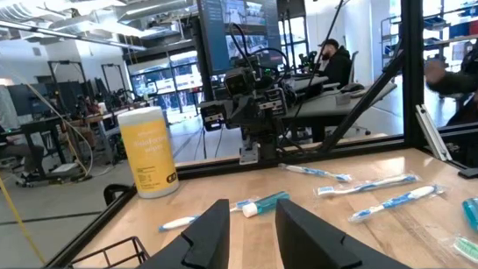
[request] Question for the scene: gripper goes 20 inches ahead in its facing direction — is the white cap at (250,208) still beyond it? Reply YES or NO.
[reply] NO
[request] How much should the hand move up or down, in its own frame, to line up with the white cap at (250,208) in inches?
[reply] 8 inches down
